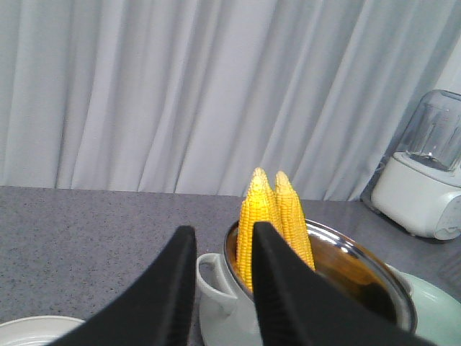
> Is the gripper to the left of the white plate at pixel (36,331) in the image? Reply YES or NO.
NO
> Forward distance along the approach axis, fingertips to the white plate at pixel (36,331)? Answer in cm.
19.8 centimetres
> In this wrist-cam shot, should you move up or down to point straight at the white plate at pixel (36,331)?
Down
